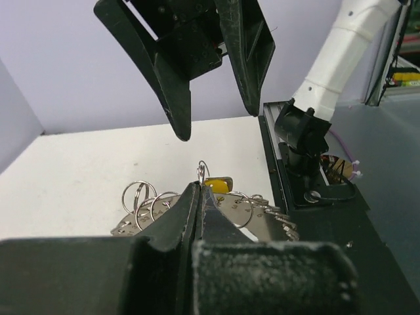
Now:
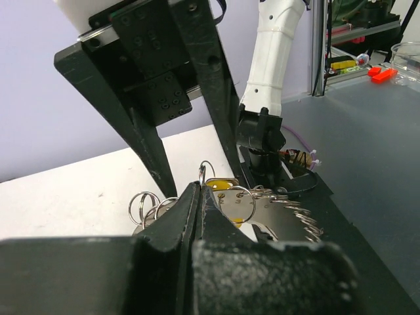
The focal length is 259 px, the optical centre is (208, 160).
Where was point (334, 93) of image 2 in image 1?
[390, 105]
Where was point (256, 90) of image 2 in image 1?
[309, 88]
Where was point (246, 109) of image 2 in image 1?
[295, 104]
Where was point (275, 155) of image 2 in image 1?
[314, 158]
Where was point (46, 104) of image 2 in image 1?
[101, 68]
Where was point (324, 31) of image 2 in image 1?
[395, 38]
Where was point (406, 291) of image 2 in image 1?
out of view
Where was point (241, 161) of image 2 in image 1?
[278, 157]
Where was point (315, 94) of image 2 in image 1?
[369, 104]
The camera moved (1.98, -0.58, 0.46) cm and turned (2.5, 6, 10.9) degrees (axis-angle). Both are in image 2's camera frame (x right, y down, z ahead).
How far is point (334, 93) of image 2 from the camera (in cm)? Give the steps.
In image 1: (390, 105)
Lens distortion: small
Without the rotation = (390, 105) rotated by (-2.5, -6, -10.9) degrees = (339, 91)
Disparity in x = 339 - 334 = 5 px, too small to triangulate
Depth ≈ 75.1 cm
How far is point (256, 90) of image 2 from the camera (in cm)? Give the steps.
In image 1: (309, 88)
Lens distortion: small
Without the rotation = (309, 88) rotated by (-2.5, -6, -10.9) degrees = (265, 88)
Disparity in x = 265 - 256 = 9 px, too small to triangulate
Depth ≈ 45.0 cm
